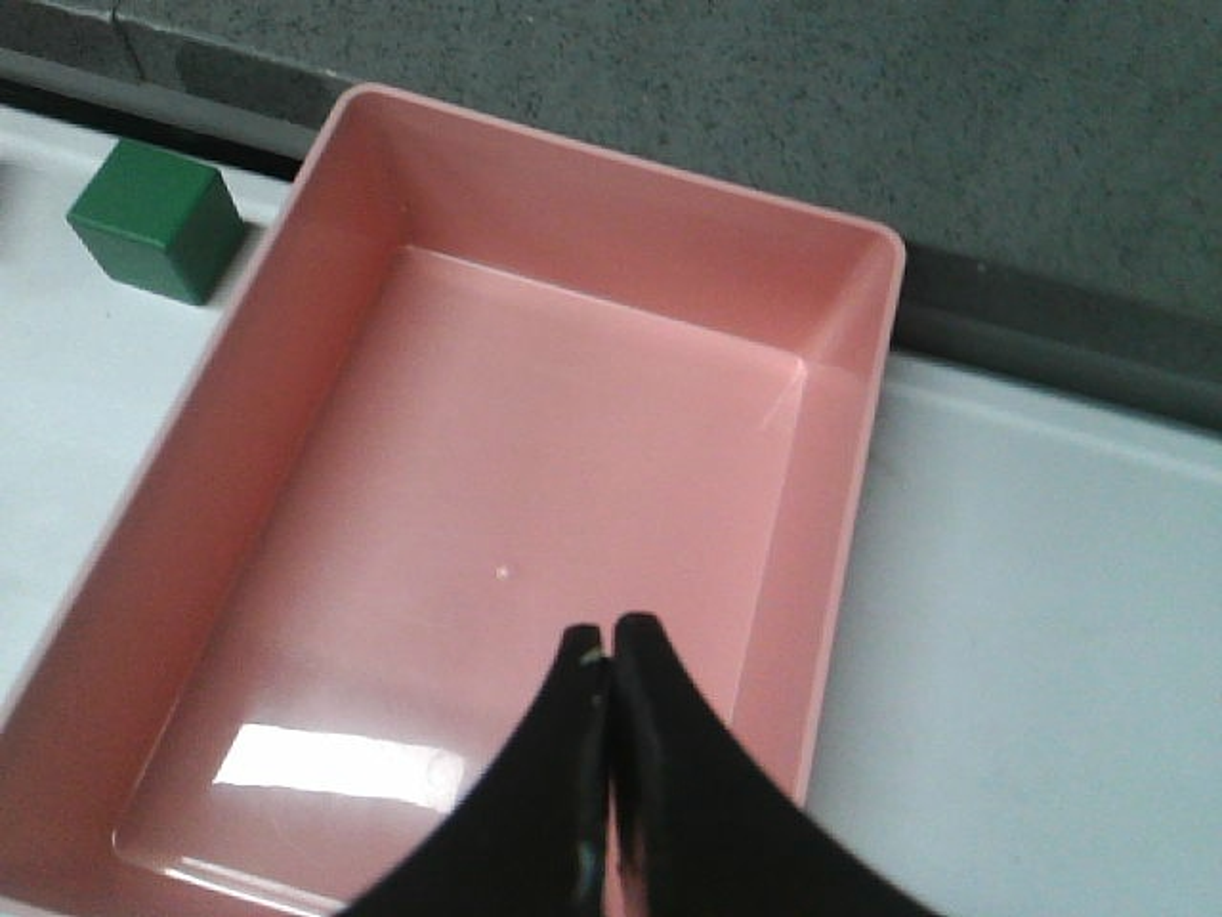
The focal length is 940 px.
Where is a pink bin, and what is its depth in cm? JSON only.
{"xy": [841, 478], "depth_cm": 35.6}
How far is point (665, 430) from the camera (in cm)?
45.1
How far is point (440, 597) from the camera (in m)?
0.41
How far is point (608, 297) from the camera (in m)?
0.47
